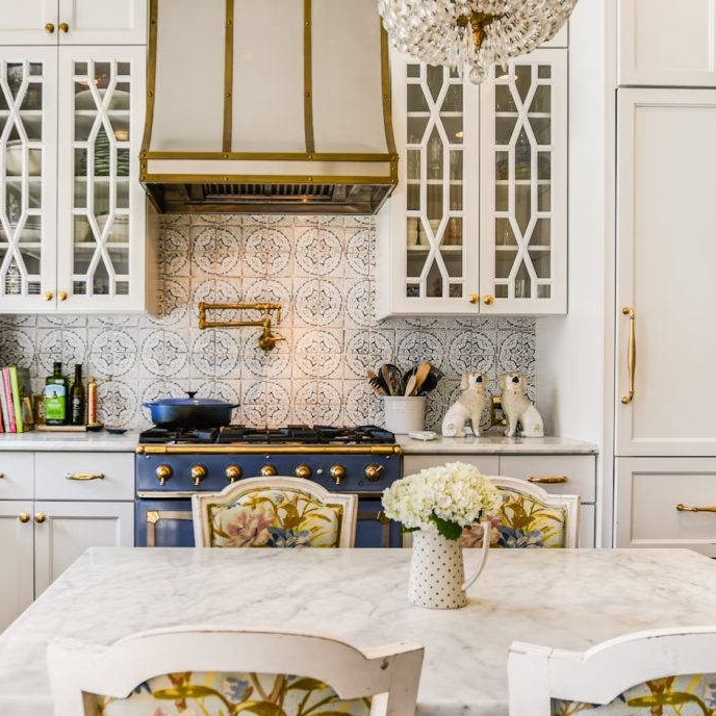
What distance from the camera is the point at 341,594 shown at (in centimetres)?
162

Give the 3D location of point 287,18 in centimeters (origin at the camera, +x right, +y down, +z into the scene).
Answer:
(-28, -134, 327)

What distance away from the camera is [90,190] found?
10.5 feet

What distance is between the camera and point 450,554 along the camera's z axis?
5.03 ft

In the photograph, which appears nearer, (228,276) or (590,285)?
(590,285)

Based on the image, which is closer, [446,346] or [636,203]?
[636,203]

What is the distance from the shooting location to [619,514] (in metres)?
2.91

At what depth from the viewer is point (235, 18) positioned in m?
3.25

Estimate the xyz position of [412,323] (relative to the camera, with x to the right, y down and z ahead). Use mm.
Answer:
(238, -153, 3666)

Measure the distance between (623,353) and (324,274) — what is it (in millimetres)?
1339

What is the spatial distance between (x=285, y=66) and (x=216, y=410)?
4.49ft

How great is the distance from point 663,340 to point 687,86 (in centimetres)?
89

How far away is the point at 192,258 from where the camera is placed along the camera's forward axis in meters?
3.60

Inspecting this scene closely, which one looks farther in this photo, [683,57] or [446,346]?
[446,346]

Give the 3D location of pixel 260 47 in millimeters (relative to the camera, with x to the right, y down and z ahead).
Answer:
(-381, -1214, 3245)

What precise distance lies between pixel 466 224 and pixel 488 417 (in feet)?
2.83

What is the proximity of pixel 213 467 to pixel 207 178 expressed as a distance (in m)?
1.07

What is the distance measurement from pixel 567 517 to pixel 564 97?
6.02 feet

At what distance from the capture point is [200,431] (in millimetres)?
3186

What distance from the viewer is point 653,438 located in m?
2.93

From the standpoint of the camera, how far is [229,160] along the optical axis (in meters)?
3.10
